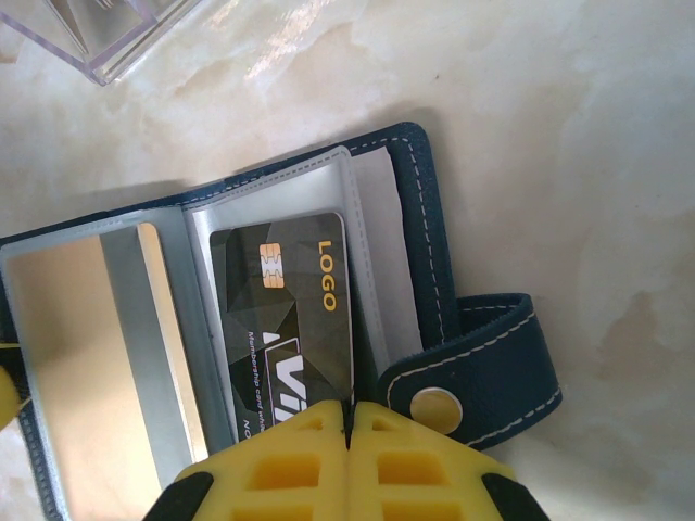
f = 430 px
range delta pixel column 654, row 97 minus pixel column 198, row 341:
-43 millimetres
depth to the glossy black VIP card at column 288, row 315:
104 millimetres
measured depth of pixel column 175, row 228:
121 millimetres
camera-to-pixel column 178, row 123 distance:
127 millimetres
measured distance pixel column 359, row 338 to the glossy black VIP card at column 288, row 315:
20 millimetres
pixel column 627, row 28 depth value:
79 millimetres
